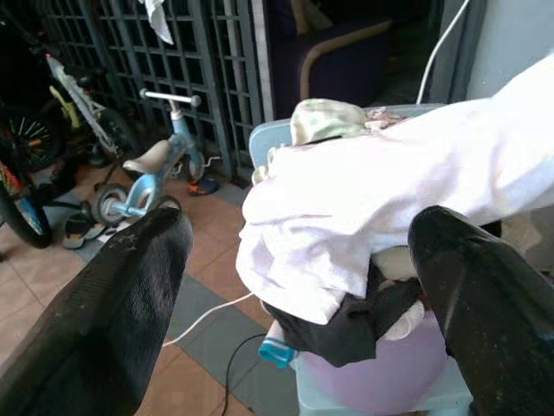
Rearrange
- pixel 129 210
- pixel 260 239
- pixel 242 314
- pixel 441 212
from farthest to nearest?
1. pixel 129 210
2. pixel 242 314
3. pixel 260 239
4. pixel 441 212

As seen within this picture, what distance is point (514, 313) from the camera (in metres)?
0.061

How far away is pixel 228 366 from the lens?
922 mm

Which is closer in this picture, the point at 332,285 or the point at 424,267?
the point at 424,267

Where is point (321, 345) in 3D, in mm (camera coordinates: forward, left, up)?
(288, -34, -114)

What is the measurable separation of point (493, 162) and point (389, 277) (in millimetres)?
131

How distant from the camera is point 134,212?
1.327m

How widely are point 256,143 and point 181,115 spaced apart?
3.175 ft

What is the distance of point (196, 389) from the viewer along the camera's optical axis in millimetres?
883

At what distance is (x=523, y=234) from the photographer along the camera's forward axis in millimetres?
314

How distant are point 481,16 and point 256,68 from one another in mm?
745

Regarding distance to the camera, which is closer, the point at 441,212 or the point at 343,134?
the point at 441,212

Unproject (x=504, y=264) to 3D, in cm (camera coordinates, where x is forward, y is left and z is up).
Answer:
(6.7, -4.3, -1.1)

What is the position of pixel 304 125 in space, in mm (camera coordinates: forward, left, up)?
(532, -37, 125)

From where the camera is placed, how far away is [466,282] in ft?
0.242

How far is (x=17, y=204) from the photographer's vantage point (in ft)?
4.206

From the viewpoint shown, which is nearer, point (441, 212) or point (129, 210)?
point (441, 212)

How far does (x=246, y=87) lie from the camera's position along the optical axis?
4.482 ft

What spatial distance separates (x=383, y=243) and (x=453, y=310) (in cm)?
22.3

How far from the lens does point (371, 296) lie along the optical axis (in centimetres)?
28.3

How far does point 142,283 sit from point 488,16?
1033mm

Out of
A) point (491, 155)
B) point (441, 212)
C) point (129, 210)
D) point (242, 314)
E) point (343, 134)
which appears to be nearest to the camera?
point (441, 212)
